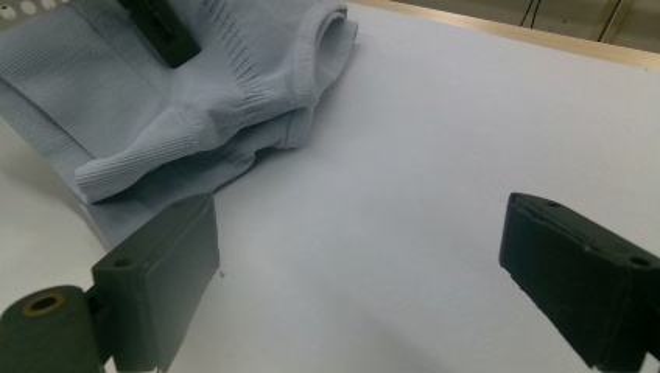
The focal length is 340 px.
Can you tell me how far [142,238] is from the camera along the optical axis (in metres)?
0.072

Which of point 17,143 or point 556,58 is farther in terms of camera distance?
point 556,58

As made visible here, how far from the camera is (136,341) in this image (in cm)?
6.2

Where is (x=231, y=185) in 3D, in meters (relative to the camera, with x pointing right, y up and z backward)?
(-0.064, 0.000, -0.220)

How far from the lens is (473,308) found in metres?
0.155

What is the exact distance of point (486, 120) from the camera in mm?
256

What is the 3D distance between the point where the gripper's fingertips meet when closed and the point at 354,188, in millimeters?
100

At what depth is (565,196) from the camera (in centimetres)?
19.8

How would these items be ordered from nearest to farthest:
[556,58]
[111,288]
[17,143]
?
[111,288] < [17,143] < [556,58]

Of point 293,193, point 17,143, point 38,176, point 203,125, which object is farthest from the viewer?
point 17,143

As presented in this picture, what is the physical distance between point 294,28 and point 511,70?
206 mm

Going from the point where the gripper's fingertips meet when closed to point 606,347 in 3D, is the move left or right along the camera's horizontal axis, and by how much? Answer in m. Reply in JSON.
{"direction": "right", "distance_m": 0.046}

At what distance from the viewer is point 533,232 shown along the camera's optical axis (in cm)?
8.5

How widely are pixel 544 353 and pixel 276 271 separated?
12.4 centimetres

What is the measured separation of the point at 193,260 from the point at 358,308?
0.098 m

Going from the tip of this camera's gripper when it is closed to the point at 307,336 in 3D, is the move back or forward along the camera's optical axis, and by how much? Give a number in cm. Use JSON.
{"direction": "forward", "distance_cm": 3.8}

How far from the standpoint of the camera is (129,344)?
0.062 meters

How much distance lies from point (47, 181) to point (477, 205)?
0.284 meters

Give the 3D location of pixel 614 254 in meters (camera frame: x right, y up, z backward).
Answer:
(0.057, -0.014, -0.067)

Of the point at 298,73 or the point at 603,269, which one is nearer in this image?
the point at 603,269

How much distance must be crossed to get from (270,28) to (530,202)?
20.1 centimetres

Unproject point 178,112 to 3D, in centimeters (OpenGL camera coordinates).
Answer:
(-8.7, 4.2, -19.5)

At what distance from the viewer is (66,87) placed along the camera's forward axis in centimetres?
19.8

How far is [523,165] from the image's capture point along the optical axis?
219mm

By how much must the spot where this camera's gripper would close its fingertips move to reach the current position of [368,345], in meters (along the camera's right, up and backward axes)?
(0.008, -0.063, -0.034)

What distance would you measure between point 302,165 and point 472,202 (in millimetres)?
110

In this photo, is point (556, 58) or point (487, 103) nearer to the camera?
point (487, 103)
